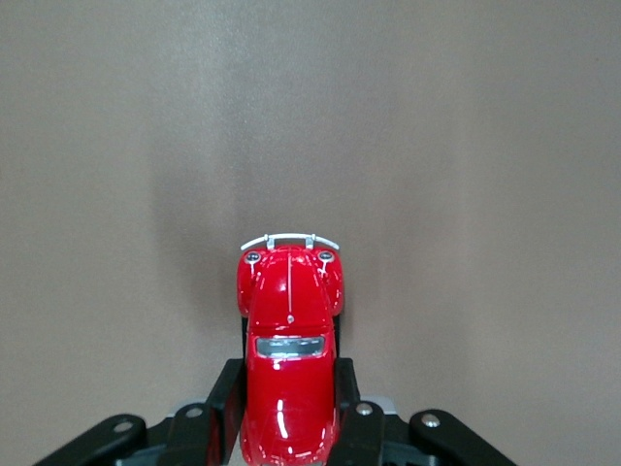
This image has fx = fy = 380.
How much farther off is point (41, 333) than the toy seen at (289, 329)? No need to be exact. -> 1 inch
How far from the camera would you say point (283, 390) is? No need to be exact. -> 5 inches
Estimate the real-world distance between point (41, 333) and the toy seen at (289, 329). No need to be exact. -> 5 inches
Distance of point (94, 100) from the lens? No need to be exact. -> 7 inches
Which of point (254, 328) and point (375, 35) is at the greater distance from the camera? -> point (375, 35)
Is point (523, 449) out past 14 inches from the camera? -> no
